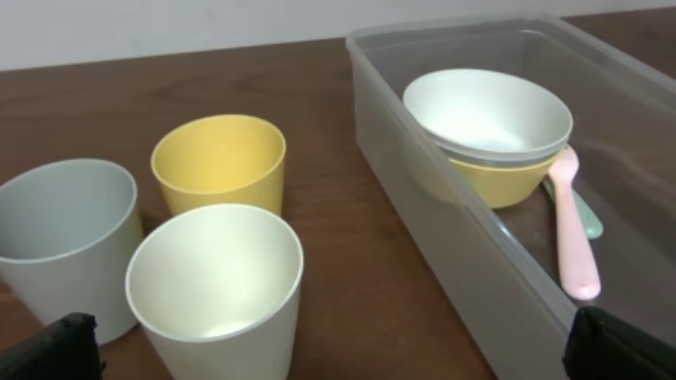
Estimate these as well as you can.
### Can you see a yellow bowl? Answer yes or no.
Yes

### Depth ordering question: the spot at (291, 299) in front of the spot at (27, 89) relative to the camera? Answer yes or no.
Yes

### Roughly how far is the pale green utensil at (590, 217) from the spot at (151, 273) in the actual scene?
292 mm

